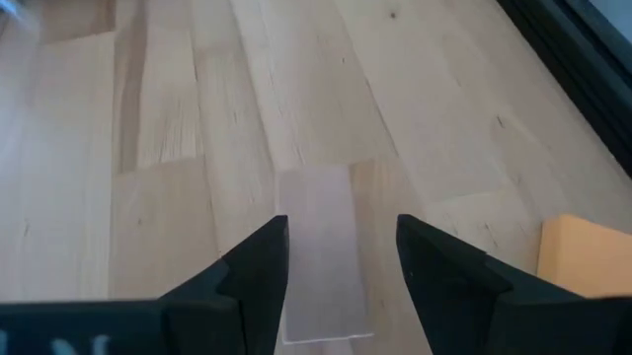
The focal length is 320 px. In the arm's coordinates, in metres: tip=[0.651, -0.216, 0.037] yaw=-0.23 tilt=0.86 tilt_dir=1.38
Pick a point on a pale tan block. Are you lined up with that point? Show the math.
Pale tan block: pixel (321, 250)
Spot straight below the gripper: (343, 257)
Error right in the image ≈ -0.009 m
Error up in the image ≈ 0.003 m
Image right, in the arm's axes = (cos(yaw), sin(yaw)) = (cos(-0.23), sin(-0.23)) = (0.974, -0.228)
Image up, in the arm's axes = (-sin(yaw), cos(yaw)) = (0.228, 0.974)
Move = error right × image right + error up × image up = -0.009 × (0.974, -0.228) + 0.003 × (0.228, 0.974) = (-0.008, 0.005) m
New position = tip + move = (0.651, -0.216) + (-0.008, 0.005) = (0.643, -0.211) m
Distance to move = √((-0.008)² + 0.005²) = 0.009 m
Lined up (within 0.02 m)? 0.009 < 0.02, so yes
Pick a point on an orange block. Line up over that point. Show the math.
Orange block: pixel (583, 261)
Spot straight below the gripper: (343, 257)
Error right in the image ≈ 0.091 m
Error up in the image ≈ -0.006 m
Image right, in the arm's axes = (cos(yaw), sin(yaw)) = (cos(-0.23), sin(-0.23)) = (0.974, -0.228)
Image up, in the arm's axes = (-sin(yaw), cos(yaw)) = (0.228, 0.974)
Move = error right × image right + error up × image up = 0.091 × (0.974, -0.228) + (-0.006) × (0.228, 0.974) = (0.087, -0.027) m
New position = tip + move = (0.651, -0.216) + (0.087, -0.027) = (0.738, -0.243) m
Distance to move = √(0.087² + (-0.027)²) = 0.091 m
Already lined up (within 0.02 m)? 0.091 ≥ 0.02, so no
